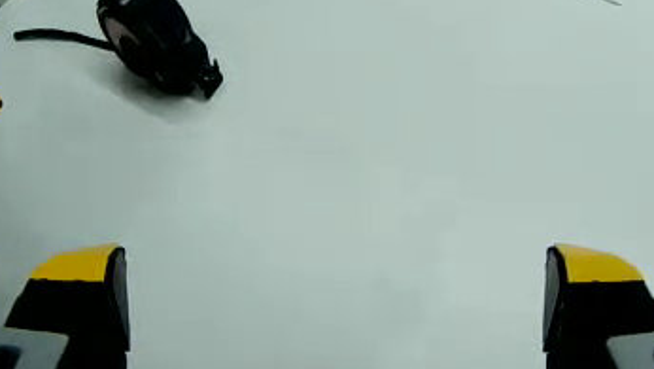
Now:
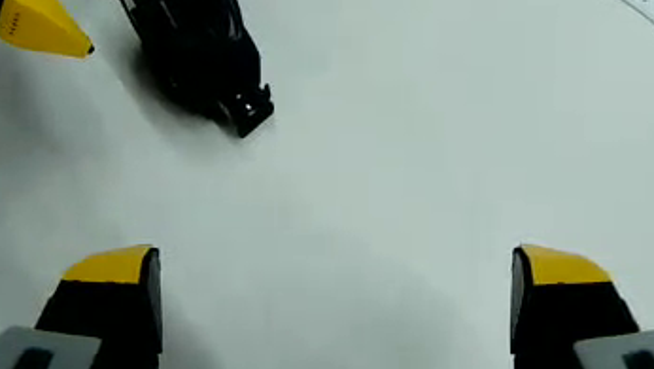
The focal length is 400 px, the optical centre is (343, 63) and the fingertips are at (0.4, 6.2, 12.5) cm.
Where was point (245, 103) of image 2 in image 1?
[204, 77]
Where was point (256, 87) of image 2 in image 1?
[208, 66]
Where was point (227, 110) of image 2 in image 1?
[196, 84]
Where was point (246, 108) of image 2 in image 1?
[205, 79]
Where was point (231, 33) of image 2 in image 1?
[185, 38]
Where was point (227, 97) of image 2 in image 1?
[194, 76]
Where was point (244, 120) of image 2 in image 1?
[207, 85]
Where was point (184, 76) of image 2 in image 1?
[165, 68]
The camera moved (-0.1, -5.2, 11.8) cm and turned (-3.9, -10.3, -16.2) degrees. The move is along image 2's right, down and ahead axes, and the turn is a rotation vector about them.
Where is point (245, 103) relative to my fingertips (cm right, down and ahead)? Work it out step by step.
Match in image 1: (204, 77)
Lens distortion: small
Without the rotation = (204, 77) rotated by (3.9, 10.3, 16.2) degrees = (285, 22)
Disparity in y = 22 − 103 = -81 px
Pixels from centre = 22 − 63 = -41 px
Depth = (focal length × move down − pixels from centre × move ahead) ÷ disparity = (400 × (-5.2) − (-41) × 11.8) ÷ (-81) = (-2080 − (-483.8)) ÷ (-81) = -1596.2 ÷ (-81) = 19.7 cm
Right of the camera = (x − centre x) × depth ÷ focal length = (245 − 343) × 19.7 ÷ 400 = -4.8 cm
Down from the camera = (y − centre y) × depth ÷ focal length = (103 − 63) × 19.7 ÷ 400 = 2.0 cm
From the fingertips = (right, down, depth) − fingertips = (-4.8, 2.0, 19.7) − (0.4, 6.2, 12.5) = (-5.2, -4.2, 7.2) cm
Between the fingers? no
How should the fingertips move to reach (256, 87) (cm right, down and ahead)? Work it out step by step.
Match in image 1: (208, 66)
Lens distortion: small
Without the rotation = (208, 66) rotated by (3.9, 10.3, 16.2) degrees = (291, 13)
Disparity in y = 13 − 87 = -74 px
Pixels from centre = 13 − 63 = -50 px
Depth = (focal length × move down − pixels from centre × move ahead) ÷ disparity = (400 × (-5.2) − (-50) × 11.8) ÷ (-74) = (-2080 − (-590)) ÷ (-74) = -1490 ÷ (-74) = 20.1 cm
Right of the camera = (x − centre x) × depth ÷ focal length = (256 − 343) × 20.1 ÷ 400 = -4.4 cm
Down from the camera = (y − centre y) × depth ÷ focal length = (87 − 63) × 20.1 ÷ 400 = 1.2 cm
From the fingertips = (right, down, depth) − fingertips = (-4.4, 1.2, 20.1) − (0.4, 6.2, 12.5) = (-4.8, -5.0, 7.6) cm
Between the fingers? no
